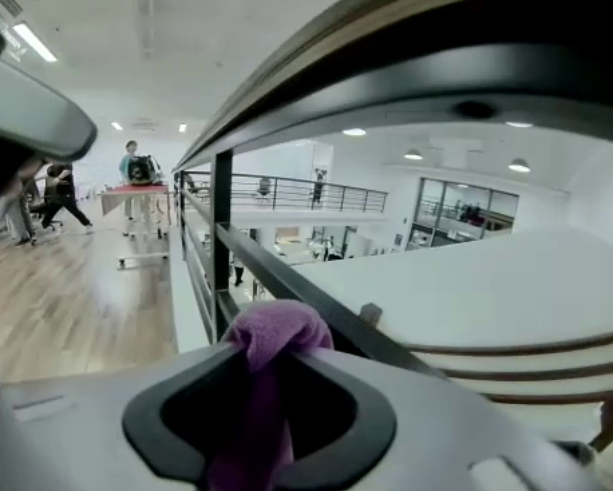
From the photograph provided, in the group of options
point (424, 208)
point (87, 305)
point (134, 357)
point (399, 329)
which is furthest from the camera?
point (424, 208)

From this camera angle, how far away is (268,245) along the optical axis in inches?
217.67

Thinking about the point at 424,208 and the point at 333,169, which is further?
the point at 424,208

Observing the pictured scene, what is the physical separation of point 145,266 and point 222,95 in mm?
3770

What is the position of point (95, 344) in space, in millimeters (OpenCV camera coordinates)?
(-1126, 574, 670)

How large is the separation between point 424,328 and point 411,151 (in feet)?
18.543

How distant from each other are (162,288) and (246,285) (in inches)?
229.14

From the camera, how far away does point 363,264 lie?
76.70 inches

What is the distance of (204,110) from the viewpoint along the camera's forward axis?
3.300 metres

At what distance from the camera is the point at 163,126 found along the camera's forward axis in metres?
5.768

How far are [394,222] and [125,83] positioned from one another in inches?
353.54

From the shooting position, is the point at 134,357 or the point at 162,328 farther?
the point at 162,328

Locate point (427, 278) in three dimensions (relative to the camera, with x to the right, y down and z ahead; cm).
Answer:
(91.4, 24.7, 145.5)

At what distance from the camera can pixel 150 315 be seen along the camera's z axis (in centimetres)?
102.9

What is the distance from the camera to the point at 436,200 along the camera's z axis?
6.746 meters

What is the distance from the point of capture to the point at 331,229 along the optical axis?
10093 mm

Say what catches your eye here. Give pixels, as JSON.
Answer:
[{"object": "purple cloth", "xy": [272, 324]}]

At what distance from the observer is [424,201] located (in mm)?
7096
